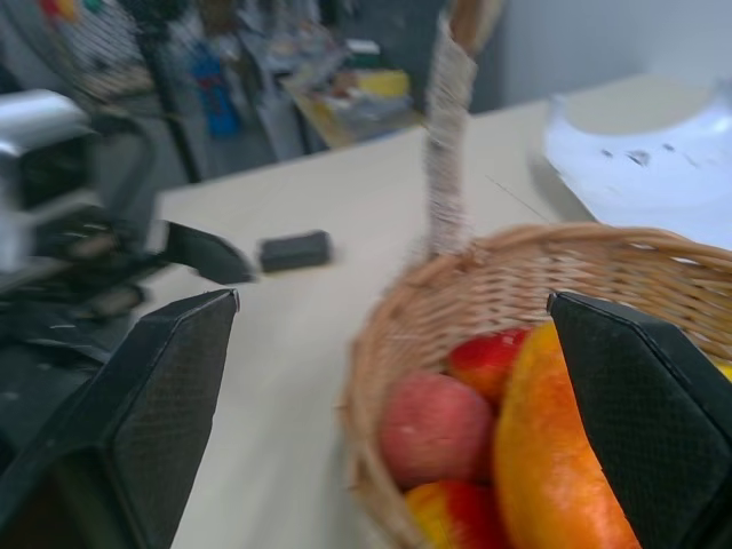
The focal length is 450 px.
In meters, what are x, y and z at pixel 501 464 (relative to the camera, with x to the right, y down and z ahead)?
(0.054, 0.073, 0.171)

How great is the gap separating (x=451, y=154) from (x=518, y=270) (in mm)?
86

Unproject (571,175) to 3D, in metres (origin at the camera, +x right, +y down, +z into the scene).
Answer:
(0.207, -0.096, 0.439)

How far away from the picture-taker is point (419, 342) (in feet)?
0.722

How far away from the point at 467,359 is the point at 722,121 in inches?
17.16

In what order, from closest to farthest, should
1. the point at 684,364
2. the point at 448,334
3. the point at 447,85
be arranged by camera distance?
the point at 684,364 → the point at 447,85 → the point at 448,334

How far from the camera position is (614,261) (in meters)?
0.233

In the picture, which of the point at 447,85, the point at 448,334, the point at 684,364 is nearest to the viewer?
the point at 684,364

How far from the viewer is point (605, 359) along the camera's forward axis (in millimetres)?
79

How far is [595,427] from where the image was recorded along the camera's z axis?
3.28 inches

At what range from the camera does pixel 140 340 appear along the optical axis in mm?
70

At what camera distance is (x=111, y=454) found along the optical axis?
0.174 feet

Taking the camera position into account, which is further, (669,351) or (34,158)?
(34,158)

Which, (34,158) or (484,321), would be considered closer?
(34,158)

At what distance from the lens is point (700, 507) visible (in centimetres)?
5.8

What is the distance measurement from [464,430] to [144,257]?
0.184 metres

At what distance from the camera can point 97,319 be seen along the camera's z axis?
0.216 metres

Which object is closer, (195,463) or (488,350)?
(195,463)

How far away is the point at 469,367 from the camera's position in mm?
224

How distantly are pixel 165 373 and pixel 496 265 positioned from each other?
0.656ft

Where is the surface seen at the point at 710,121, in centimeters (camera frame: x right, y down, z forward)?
(36.2, -15.7, 46.0)

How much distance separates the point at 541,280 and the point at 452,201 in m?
0.079

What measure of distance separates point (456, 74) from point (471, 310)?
0.125 metres
